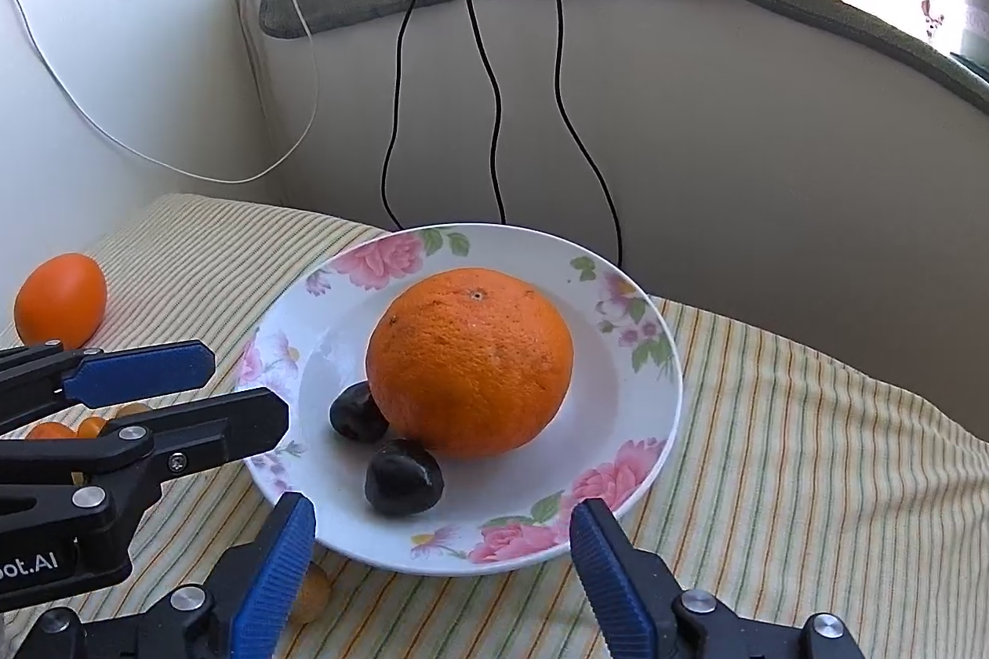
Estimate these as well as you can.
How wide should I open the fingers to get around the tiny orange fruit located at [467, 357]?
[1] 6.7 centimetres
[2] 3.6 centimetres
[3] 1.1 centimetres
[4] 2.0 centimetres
1
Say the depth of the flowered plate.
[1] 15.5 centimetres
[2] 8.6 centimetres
1
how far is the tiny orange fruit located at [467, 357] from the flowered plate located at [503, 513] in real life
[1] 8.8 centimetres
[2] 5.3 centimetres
2
